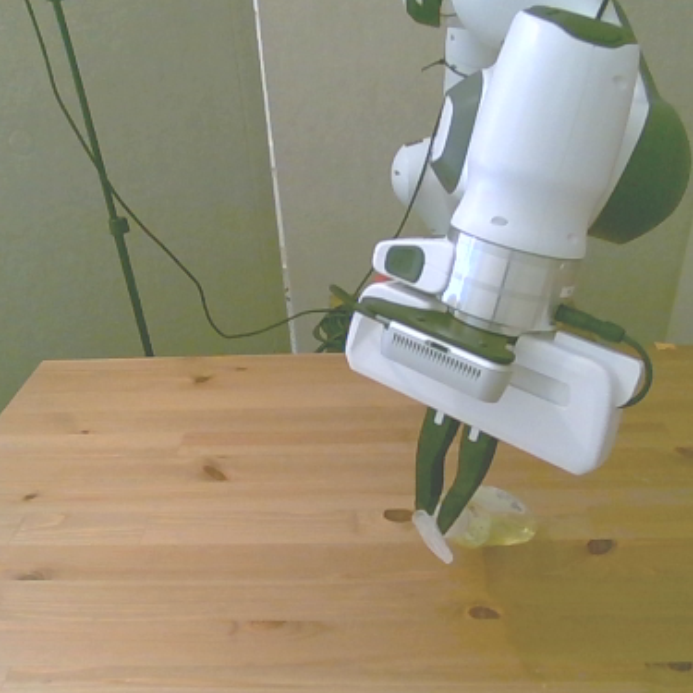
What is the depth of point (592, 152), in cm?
40.2
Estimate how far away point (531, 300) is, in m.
0.43
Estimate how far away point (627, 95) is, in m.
0.40
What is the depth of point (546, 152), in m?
0.40
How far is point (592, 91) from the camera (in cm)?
38.9
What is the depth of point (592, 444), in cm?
44.2
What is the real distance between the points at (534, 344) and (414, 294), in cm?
8.7
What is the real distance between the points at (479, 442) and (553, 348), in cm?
8.8
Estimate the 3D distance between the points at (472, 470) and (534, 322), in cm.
12.0
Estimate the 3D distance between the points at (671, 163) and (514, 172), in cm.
14.5
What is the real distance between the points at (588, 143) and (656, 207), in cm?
12.5
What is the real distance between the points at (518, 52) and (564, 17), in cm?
2.9
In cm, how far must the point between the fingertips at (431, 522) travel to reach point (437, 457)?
5.8
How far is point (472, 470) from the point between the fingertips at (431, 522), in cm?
6.4
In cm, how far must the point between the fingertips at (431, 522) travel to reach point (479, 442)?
8.6
